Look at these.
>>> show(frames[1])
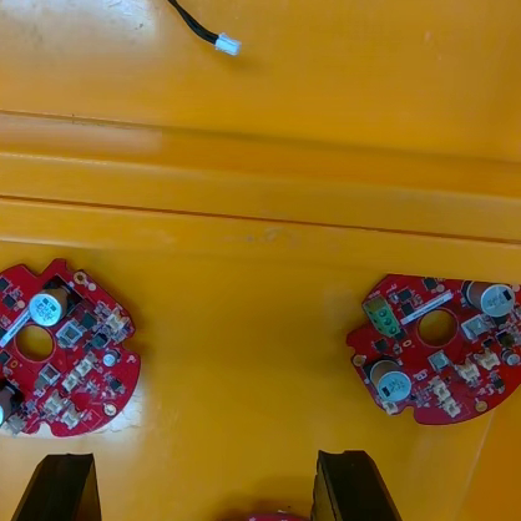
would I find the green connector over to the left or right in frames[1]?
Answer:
right
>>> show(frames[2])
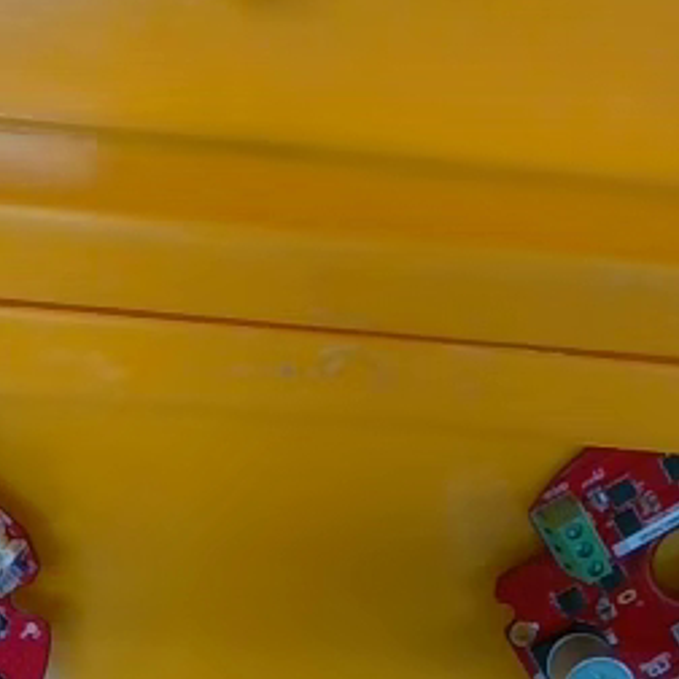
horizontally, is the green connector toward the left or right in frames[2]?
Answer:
right
